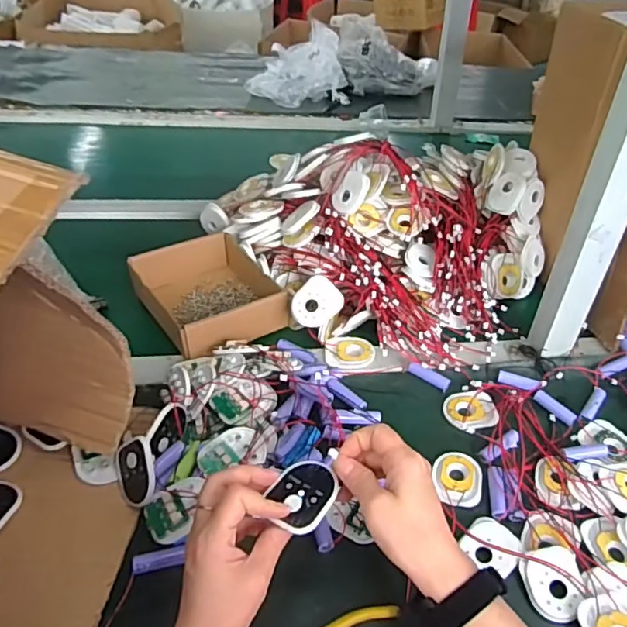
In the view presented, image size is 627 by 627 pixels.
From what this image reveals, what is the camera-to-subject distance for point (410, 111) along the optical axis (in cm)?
128.9

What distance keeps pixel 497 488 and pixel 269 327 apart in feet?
1.038

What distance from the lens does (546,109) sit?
70.0 centimetres

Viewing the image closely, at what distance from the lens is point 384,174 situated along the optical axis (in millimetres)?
690

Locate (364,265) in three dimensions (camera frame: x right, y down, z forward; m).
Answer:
(0.064, -0.057, 0.660)

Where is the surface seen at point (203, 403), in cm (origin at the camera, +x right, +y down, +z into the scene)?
(-10.5, 9.0, 56.3)

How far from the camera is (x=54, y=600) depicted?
44.7cm

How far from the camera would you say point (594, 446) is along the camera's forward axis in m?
0.535

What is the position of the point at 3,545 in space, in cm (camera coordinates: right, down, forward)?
(-24.4, 18.7, 47.4)

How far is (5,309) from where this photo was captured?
53.9cm

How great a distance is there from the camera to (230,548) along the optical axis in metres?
0.381

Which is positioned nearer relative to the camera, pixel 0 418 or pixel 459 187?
pixel 0 418

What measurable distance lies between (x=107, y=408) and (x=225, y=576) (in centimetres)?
21.0

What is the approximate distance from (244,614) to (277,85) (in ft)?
3.583

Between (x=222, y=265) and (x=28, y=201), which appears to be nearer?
(x=28, y=201)

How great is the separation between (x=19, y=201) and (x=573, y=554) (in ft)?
1.618

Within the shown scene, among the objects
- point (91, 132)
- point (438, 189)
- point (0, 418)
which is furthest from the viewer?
point (91, 132)

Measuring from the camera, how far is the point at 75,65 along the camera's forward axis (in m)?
1.344

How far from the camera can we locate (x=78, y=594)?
450 millimetres

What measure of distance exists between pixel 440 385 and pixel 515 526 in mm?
177

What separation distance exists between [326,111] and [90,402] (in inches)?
34.23

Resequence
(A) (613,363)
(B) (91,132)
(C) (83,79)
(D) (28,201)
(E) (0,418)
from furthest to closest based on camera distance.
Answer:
(C) (83,79), (B) (91,132), (A) (613,363), (E) (0,418), (D) (28,201)

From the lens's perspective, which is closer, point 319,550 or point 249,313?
point 319,550
